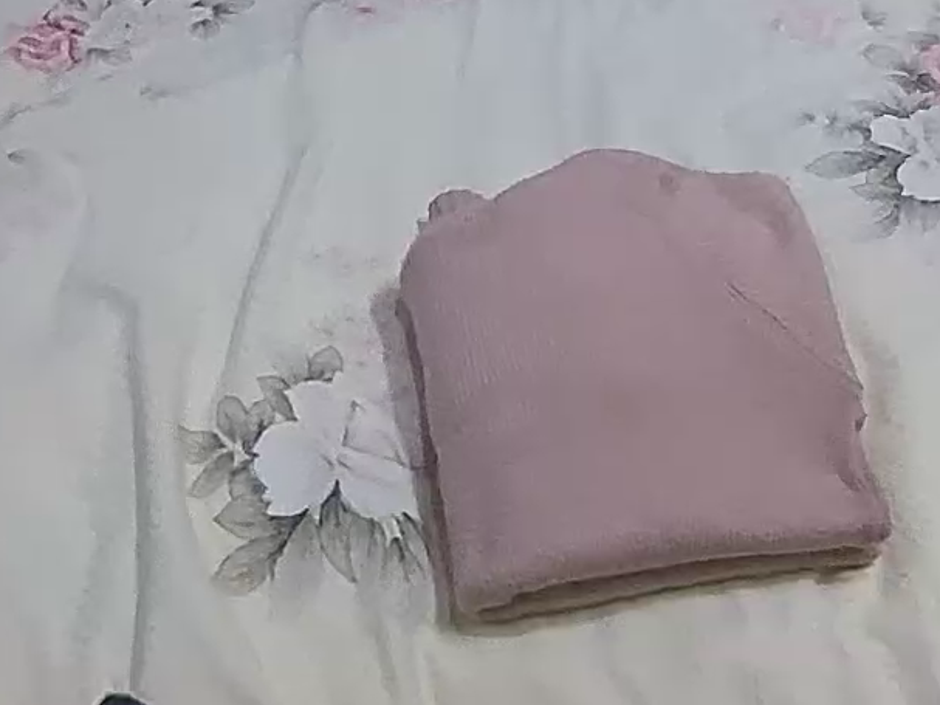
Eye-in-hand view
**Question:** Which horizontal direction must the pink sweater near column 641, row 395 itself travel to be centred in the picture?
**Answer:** left

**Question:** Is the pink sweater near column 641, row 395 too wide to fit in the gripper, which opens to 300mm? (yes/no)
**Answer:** no

